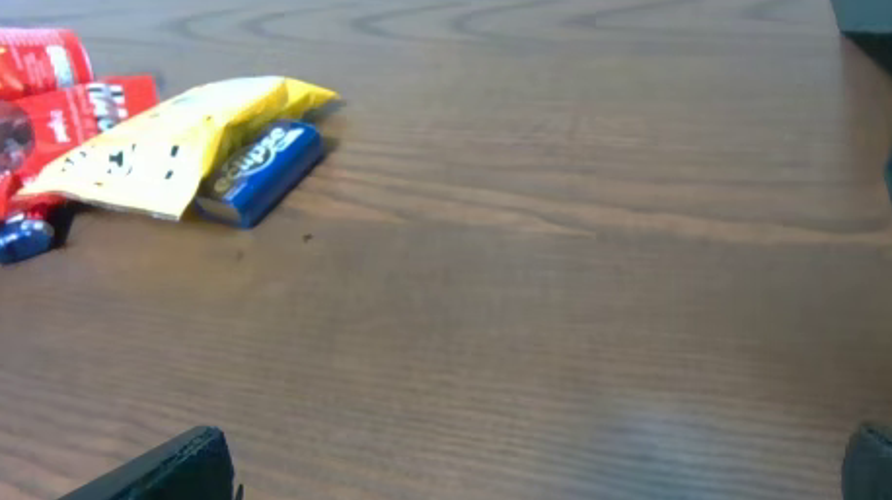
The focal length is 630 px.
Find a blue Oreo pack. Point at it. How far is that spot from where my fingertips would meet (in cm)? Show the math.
Where the fingertips would meet: at (526, 476), depth: about 9.5 cm
Blue Oreo pack: at (246, 187), depth: about 35.8 cm
Ahead = object depth - fingertip depth = 35.8 - 9.5 = 26.3 cm
Right of the fingertips: about -16.0 cm
Down from the fingertips: about -6.7 cm
Distance = sqrt(ahead^2 + right^2 + down^2) = sqrt(26.3^2 + (-16.0)^2 + (-6.7)^2) = 31.5 cm
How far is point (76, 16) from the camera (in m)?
0.640
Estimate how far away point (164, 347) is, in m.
0.304
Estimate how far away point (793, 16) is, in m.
0.474
